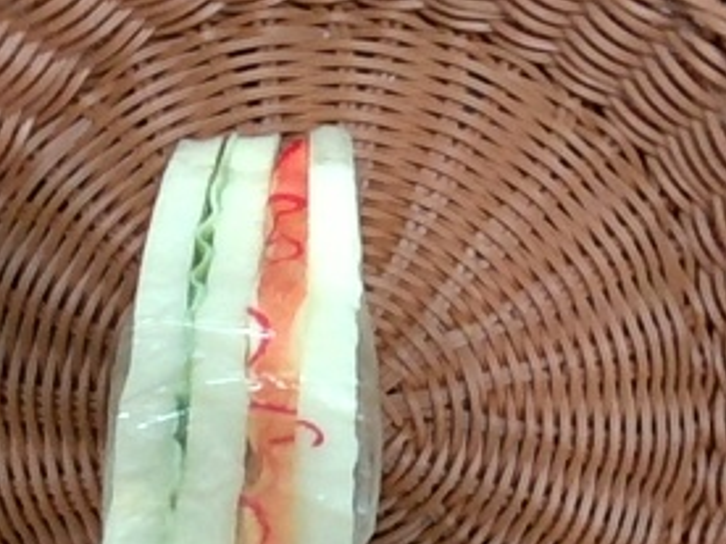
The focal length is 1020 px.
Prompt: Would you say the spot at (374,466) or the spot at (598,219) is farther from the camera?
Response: The spot at (598,219)

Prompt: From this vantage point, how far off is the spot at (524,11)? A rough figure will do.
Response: About 10 inches

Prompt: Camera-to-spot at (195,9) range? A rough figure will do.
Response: About 11 inches

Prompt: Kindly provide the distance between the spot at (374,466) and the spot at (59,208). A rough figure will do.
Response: About 5 inches

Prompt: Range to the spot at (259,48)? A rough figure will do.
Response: About 11 inches

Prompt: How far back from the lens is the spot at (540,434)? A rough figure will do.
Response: About 11 inches

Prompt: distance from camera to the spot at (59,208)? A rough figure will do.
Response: About 11 inches

